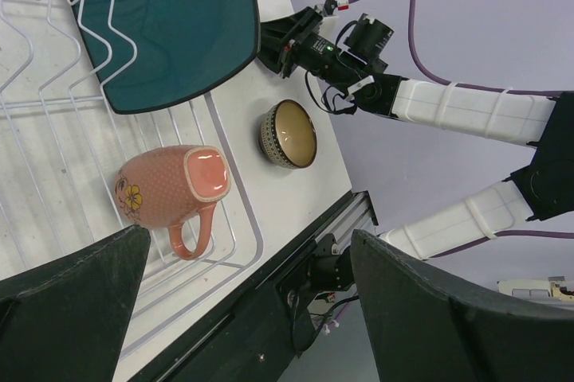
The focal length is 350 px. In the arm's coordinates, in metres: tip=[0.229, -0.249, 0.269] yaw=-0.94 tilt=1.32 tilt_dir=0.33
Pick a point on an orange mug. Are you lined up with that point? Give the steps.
Orange mug: at (173, 181)
Going straight down, the gripper lands at: (44, 265)
Gap right in the picture ≈ 0.050 m
Gap up in the picture ≈ 0.069 m
Picture right, in the arm's axes = (cos(yaw), sin(yaw)) = (cos(-0.94), sin(-0.94)) = (0.590, -0.808)
Picture up, in the arm's axes = (-sin(yaw), cos(yaw)) = (0.808, 0.590)
Move = gap right × picture right + gap up × picture up = 0.050 × (0.590, -0.808) + 0.069 × (0.808, 0.590) = (0.085, 0.000) m
Target = tip + move = (0.229, -0.249) + (0.085, 0.000) = (0.314, -0.249) m
Distance to move = √(0.085² + 0.000²) = 0.085 m
Lined up (within 0.02 m)? 0.085 ≥ 0.02, so no
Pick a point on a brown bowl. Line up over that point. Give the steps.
Brown bowl: at (288, 142)
Going straight down, the gripper lands at: (44, 265)
Gap right in the picture ≈ 0.304 m
Gap up in the picture ≈ 0.219 m
Picture right, in the arm's axes = (cos(yaw), sin(yaw)) = (cos(-0.94), sin(-0.94)) = (0.590, -0.808)
Picture up, in the arm's axes = (-sin(yaw), cos(yaw)) = (0.808, 0.590)
Move = gap right × picture right + gap up × picture up = 0.304 × (0.590, -0.808) + 0.219 × (0.808, 0.590) = (0.356, -0.116) m
Target = tip + move = (0.229, -0.249) + (0.356, -0.116) = (0.585, -0.365) m
Distance to move = √(0.356² + (-0.116)²) = 0.374 m
Lined up before the move (within 0.02 m)? 0.374 ≥ 0.02, so no
